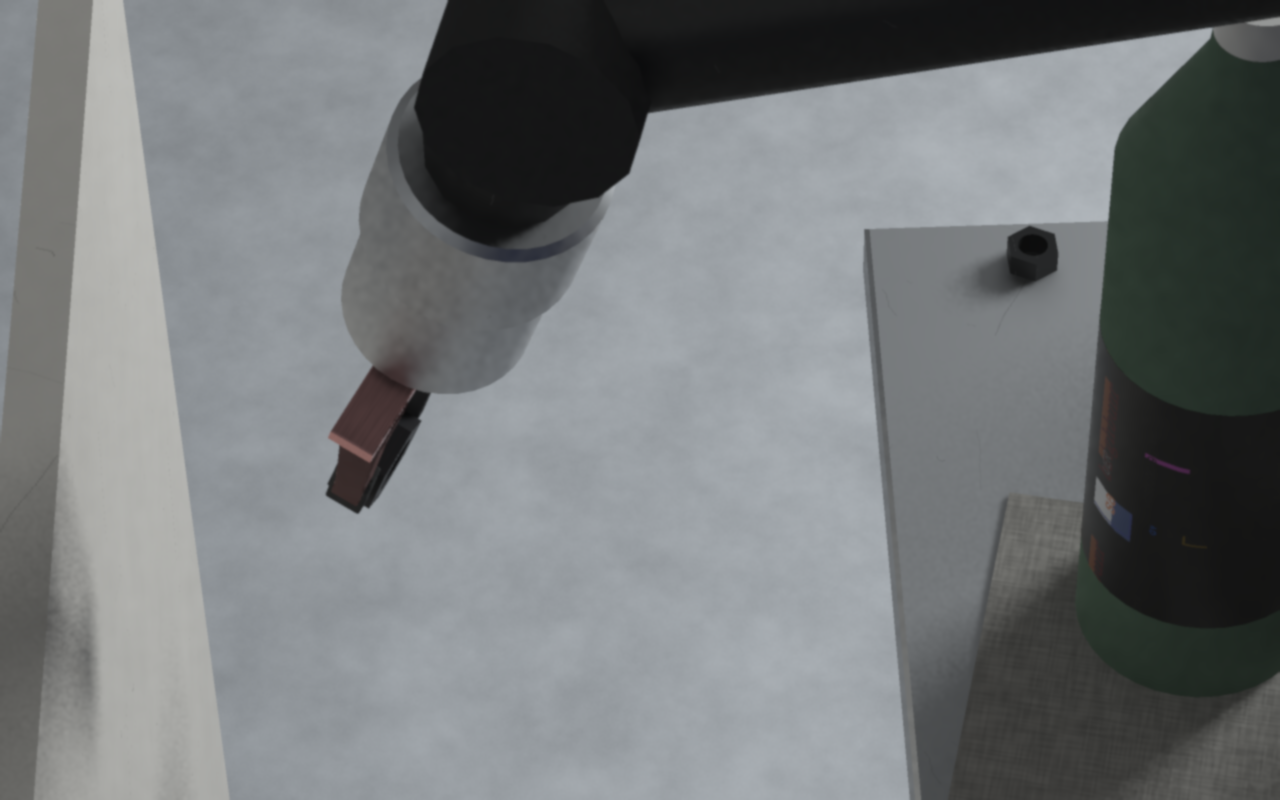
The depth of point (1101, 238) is 1.85 metres.
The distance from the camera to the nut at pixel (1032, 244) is 1.84 metres.
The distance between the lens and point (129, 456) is 1.74 metres.
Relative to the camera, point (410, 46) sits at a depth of 3.24 metres.
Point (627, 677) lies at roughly 2.85 metres from the camera.
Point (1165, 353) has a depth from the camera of 1.56 metres.
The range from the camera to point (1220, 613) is 1.65 metres.
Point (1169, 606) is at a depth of 1.65 metres.
